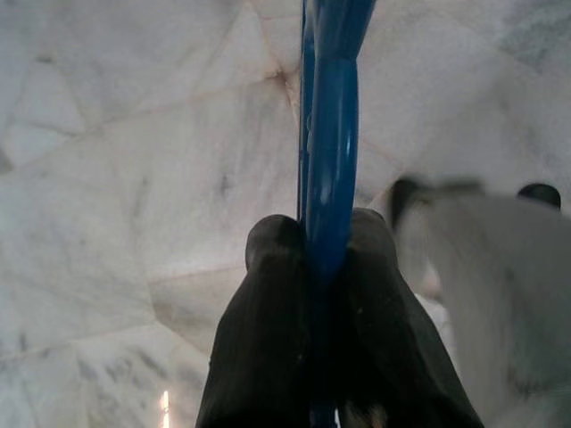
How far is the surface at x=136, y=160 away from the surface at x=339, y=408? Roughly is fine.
689 mm

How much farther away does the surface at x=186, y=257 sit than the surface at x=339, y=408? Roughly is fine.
617 mm

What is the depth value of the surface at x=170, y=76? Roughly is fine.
638 mm

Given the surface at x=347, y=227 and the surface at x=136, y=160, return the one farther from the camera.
The surface at x=136, y=160

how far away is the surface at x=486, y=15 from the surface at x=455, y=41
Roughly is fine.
55 mm

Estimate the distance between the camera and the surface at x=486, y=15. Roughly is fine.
541 mm

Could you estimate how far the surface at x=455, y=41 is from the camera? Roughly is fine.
553 mm

